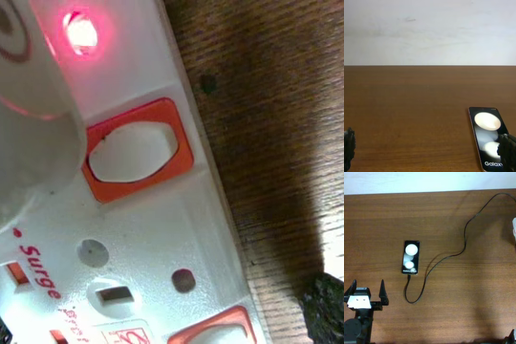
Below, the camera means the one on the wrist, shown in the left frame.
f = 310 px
The red-framed switch @ (137, 152) — how much sideways and how much up or down to line up?
Answer:
left 0.005m, up 0.049m
Do we move right or left to line up with the red light @ (81, 30)?
Answer:
left
Is the fingertip distance to the strip @ (175, 329) shorter than 0.009m? True or false?
Answer:
false
